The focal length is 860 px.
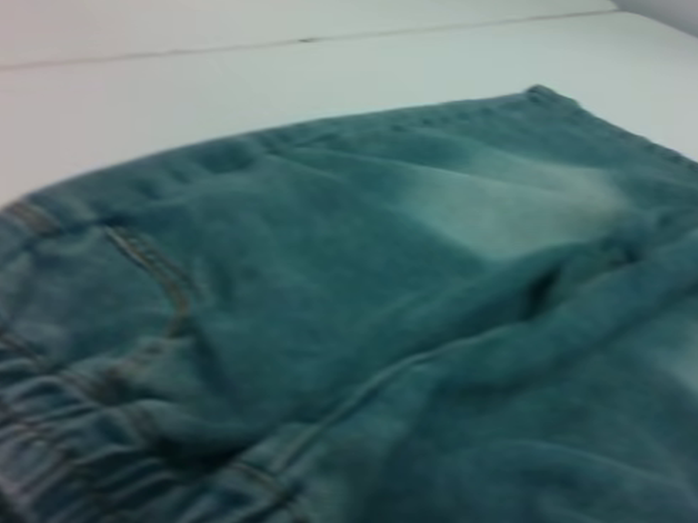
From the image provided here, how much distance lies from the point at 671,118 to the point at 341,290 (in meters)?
0.42

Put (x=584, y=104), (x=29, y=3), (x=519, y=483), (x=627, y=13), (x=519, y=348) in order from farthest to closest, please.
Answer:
(x=627, y=13) → (x=584, y=104) → (x=29, y=3) → (x=519, y=348) → (x=519, y=483)

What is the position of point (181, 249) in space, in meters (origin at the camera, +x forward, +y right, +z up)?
(0.360, -0.069, 0.005)

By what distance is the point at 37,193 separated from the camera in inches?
14.02

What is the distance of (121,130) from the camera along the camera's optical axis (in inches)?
17.70

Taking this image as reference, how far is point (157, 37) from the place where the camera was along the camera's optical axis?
564 mm

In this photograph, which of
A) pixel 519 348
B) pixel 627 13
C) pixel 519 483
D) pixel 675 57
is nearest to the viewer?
pixel 519 483

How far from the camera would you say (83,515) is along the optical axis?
0.24 metres

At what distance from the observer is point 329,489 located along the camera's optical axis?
0.27 meters

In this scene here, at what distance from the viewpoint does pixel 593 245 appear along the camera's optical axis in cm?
40.5

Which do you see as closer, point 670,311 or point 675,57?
point 670,311

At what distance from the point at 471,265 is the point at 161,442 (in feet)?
0.62

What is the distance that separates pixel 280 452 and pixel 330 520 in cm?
2.8

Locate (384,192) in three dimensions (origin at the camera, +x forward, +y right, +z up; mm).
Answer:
(445, 18, 36)

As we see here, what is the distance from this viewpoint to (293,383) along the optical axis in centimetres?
30.3

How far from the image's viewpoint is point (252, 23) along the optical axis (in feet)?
2.07

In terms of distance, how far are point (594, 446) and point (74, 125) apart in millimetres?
294

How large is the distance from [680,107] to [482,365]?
1.523 feet

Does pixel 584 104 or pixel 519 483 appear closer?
pixel 519 483

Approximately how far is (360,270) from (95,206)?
115 millimetres

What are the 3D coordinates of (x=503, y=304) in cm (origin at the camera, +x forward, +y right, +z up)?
(36.3, 6.5, -1.8)

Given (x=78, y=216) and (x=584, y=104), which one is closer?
(x=78, y=216)

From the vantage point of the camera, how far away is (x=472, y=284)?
37.0 cm
